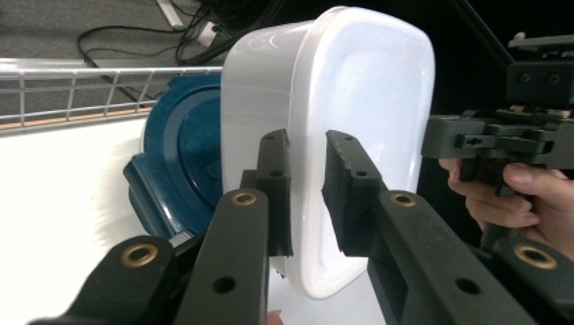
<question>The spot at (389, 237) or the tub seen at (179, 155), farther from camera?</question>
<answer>the tub seen at (179, 155)</answer>
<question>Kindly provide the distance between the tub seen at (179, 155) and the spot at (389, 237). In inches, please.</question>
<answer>approx. 6in</answer>
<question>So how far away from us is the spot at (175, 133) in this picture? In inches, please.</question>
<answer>approx. 7in</answer>
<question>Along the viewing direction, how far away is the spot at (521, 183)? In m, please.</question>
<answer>approx. 0.20m</answer>
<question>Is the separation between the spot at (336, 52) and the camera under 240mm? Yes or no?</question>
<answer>yes</answer>
